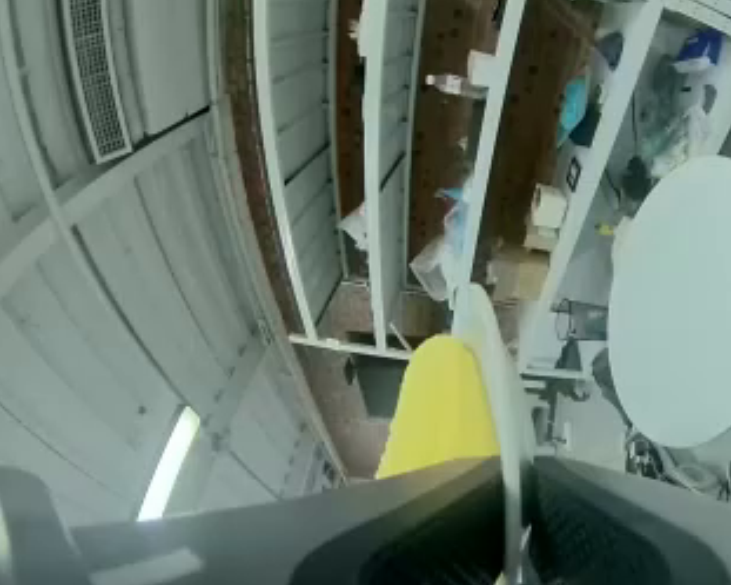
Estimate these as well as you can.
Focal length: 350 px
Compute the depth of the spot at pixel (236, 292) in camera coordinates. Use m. 3.160 meters
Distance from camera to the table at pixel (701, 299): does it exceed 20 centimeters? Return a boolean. true
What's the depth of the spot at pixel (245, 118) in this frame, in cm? 207.8 centimeters
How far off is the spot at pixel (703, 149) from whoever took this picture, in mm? 822 millimeters
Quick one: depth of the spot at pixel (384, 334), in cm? 201.0 centimeters
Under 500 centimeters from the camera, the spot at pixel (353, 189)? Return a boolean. true
